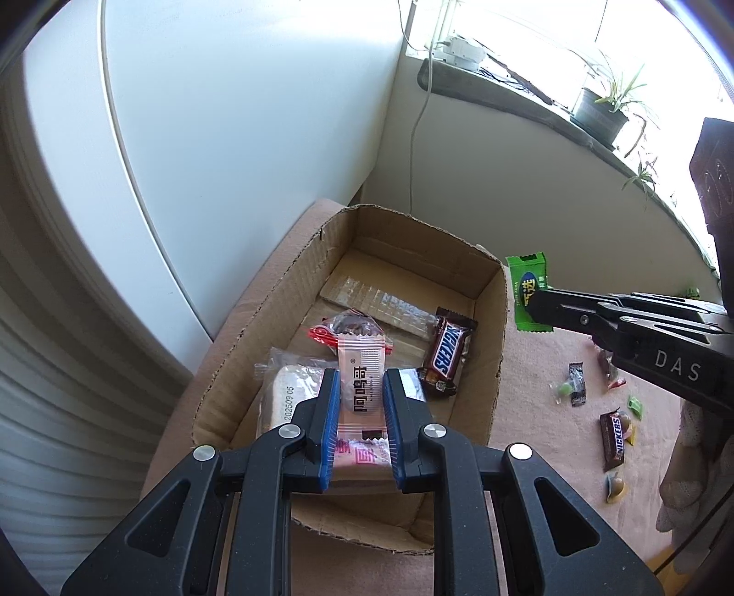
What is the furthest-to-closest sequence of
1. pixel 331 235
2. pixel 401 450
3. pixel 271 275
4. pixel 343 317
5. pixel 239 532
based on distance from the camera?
pixel 271 275, pixel 331 235, pixel 343 317, pixel 401 450, pixel 239 532

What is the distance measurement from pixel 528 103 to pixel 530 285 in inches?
22.63

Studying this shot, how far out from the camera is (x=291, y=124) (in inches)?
8.91

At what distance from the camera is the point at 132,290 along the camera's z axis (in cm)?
11.5

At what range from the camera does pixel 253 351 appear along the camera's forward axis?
0.18 m

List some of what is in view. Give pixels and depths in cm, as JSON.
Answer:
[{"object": "box", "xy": [294, 294], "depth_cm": 22.2}]

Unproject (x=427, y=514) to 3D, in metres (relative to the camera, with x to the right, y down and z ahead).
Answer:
(0.047, 0.150, 0.157)

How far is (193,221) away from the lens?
15.9 cm

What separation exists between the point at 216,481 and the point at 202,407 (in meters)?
0.10

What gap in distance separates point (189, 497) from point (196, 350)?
17.9cm

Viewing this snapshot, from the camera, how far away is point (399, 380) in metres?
0.11

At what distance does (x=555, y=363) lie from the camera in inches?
10.52

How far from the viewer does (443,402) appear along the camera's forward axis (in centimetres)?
22.4

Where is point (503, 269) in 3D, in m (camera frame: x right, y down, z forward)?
(0.134, -0.033, 0.244)

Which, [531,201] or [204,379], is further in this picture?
[531,201]

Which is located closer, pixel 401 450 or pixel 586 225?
pixel 401 450

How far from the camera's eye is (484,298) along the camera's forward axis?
270mm

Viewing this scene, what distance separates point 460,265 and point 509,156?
1.530 ft
